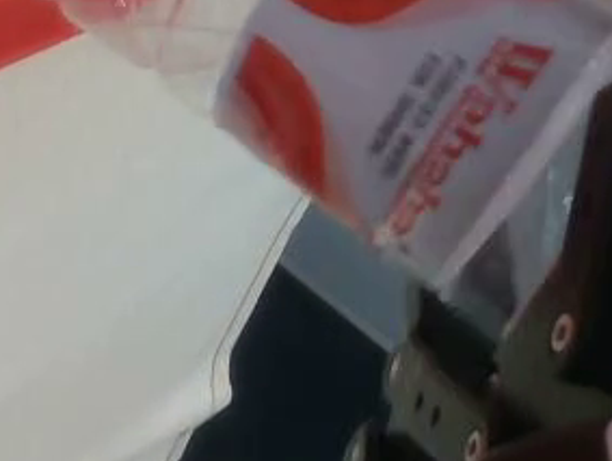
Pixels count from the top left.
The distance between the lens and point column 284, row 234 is seventy-seven centimetres.
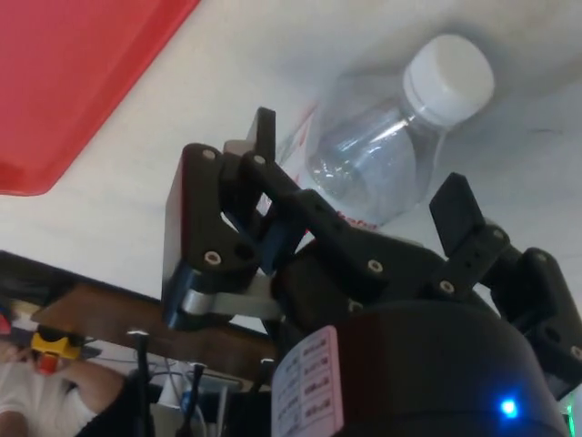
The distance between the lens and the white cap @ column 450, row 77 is twenty centimetres.
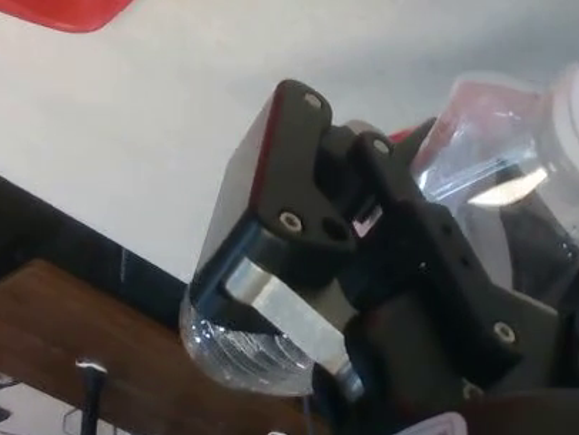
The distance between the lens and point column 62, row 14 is fifty centimetres.
